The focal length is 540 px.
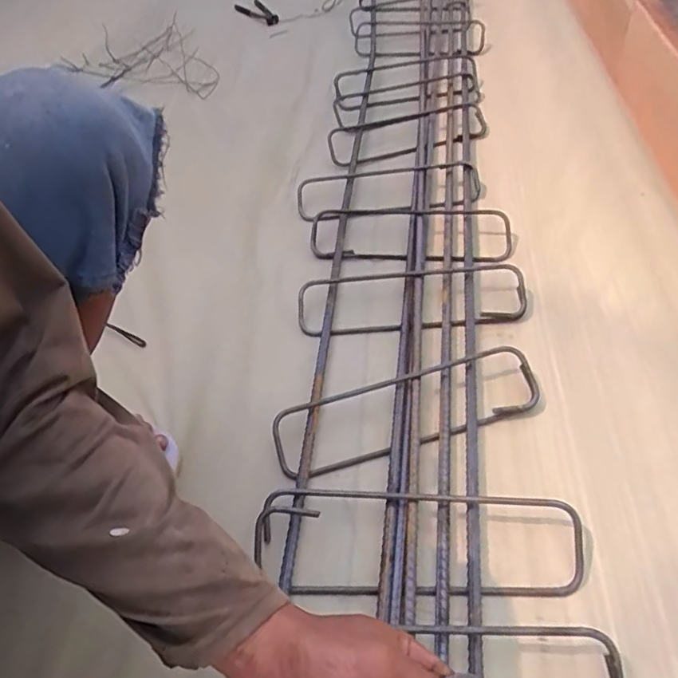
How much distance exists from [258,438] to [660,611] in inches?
17.53

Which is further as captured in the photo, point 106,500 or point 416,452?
point 416,452

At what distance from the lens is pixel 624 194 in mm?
997

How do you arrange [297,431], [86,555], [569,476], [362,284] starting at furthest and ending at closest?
1. [362,284]
2. [297,431]
3. [569,476]
4. [86,555]

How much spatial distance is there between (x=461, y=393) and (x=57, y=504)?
481 millimetres

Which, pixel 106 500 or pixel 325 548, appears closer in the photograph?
pixel 106 500

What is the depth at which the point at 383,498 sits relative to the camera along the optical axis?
552 mm

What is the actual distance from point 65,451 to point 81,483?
21mm

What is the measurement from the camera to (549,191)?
1.164m

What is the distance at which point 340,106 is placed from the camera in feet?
4.045

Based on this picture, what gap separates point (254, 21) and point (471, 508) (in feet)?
5.390

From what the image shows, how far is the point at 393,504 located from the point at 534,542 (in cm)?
14.6

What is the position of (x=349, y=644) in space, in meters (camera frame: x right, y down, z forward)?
(0.005, 0.154, 0.273)

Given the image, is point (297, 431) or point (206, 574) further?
point (297, 431)

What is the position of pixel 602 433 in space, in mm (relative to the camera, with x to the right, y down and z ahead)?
(294, 105, 607)

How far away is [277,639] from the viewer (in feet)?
0.923

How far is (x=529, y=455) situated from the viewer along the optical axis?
60.2 centimetres

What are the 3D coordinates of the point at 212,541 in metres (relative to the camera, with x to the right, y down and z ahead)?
(-0.073, 0.116, 0.313)

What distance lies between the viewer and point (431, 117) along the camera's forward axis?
1.135 metres

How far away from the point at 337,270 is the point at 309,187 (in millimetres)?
217

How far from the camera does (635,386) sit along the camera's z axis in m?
0.645

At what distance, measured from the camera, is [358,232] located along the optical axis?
89.1 centimetres

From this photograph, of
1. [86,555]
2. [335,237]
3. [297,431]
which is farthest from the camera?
[335,237]
